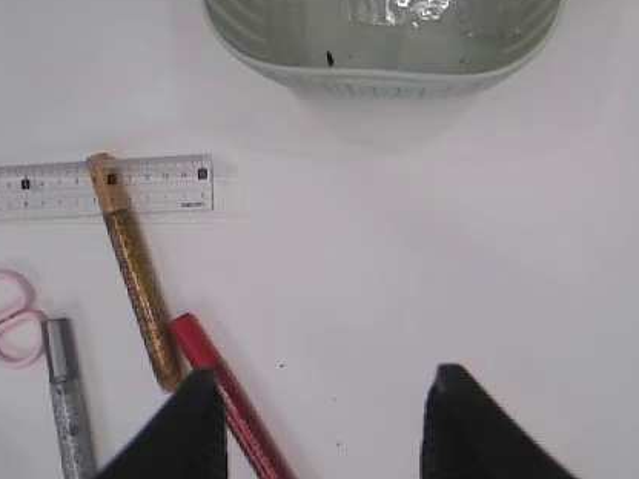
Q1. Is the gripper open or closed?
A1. Open, holding nothing

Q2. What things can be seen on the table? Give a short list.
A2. Ruler, pink-handled scissors, gold, red and silver glitter tubes, grey-green container

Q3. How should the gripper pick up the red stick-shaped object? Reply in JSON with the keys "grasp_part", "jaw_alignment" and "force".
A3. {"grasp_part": "middle of the barrel", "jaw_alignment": "close across its narrow width", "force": "gentle"}

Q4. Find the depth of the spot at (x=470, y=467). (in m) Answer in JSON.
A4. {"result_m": 0.089}

